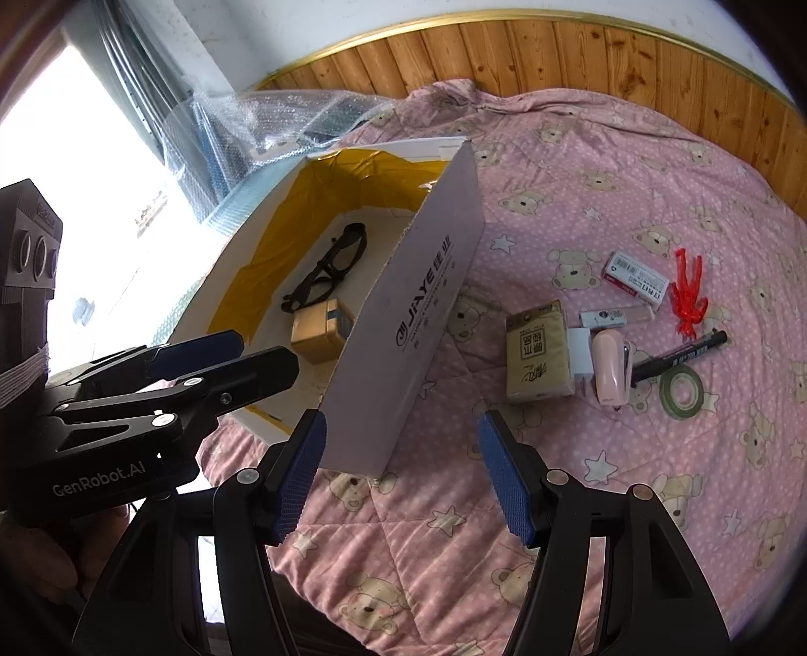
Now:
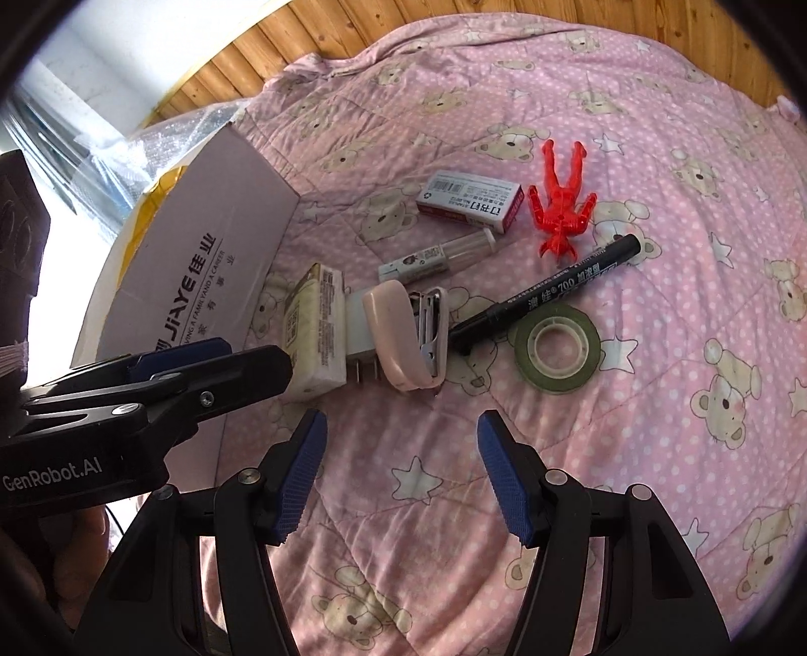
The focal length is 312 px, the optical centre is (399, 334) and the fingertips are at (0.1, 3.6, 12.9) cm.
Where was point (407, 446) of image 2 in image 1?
[597, 443]
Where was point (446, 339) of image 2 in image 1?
[630, 375]
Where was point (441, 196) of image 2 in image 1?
[623, 273]
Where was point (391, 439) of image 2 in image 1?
[587, 438]
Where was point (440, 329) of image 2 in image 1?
[628, 368]
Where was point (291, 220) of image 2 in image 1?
[480, 243]
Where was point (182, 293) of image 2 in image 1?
[425, 284]
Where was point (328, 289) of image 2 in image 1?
[565, 322]
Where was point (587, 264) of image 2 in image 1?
[701, 344]
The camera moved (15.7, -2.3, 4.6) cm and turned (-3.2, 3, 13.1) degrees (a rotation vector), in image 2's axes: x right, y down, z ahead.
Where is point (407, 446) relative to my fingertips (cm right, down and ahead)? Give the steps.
In image 1: (597, 443)
Lens distortion: too large to triangulate
Depth by eye ≈ 16.5 cm
Right of the camera ≈ 0.5 cm
Down from the camera ≈ 6.2 cm
Offset = (right, down, depth) - fingertips = (0.5, 6.2, 16.5) - (0.1, 3.6, 12.9) = (0.4, 2.6, 3.6) cm
Between the fingers? no
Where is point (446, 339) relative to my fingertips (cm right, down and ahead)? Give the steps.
In image 1: (630, 375)
Lens distortion: too large to triangulate
Depth by eye ≈ 16.9 cm
Right of the camera = (x - centre x) · depth / focal length = (446 - 399) · 16.9 / 312 = 2.5 cm
Down from the camera = (y - centre y) · depth / focal length = (339 - 334) · 16.9 / 312 = 0.3 cm
Offset = (right, down, depth) - fingertips = (2.5, 0.3, 16.9) - (0.1, 3.6, 12.9) = (2.4, -3.3, 4.0) cm
Between the fingers? no
